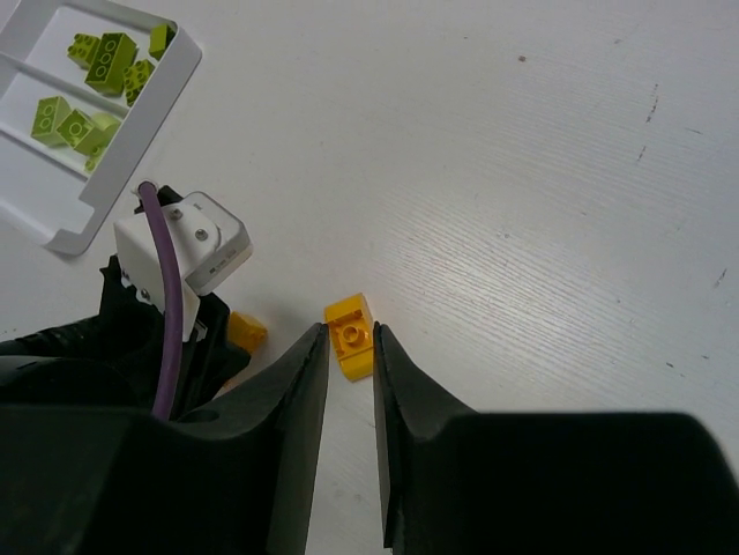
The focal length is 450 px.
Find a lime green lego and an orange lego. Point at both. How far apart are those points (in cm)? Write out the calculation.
Lime green lego: at (117, 51), depth ~ 49.2 cm
Orange lego: at (348, 317), depth ~ 35.0 cm
Gap across the image ~ 38.4 cm
Depth gap = 49.2 - 35.0 = 14.2 cm
Total distance = sqrt(gap across the image**2 + depth gap**2) = sqrt(38.4**2 + 14.2**2) = 40.9 cm
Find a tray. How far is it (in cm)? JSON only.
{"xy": [60, 202], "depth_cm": 49.4}
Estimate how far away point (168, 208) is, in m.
0.235
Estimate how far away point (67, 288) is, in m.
0.464
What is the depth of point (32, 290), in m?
0.478
